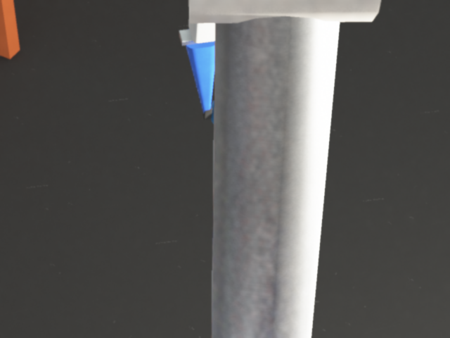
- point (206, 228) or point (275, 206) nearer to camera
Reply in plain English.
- Should be point (275, 206).
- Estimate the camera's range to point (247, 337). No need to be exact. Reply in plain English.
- Point (247, 337) sits about 0.8 meters away.
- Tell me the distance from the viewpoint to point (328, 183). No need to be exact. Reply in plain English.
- I'd estimate 2.4 meters.
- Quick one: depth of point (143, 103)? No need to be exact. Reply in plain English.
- Depth: 2.5 meters.
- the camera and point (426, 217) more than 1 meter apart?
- yes
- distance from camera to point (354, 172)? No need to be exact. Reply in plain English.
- It's about 2.4 meters away.
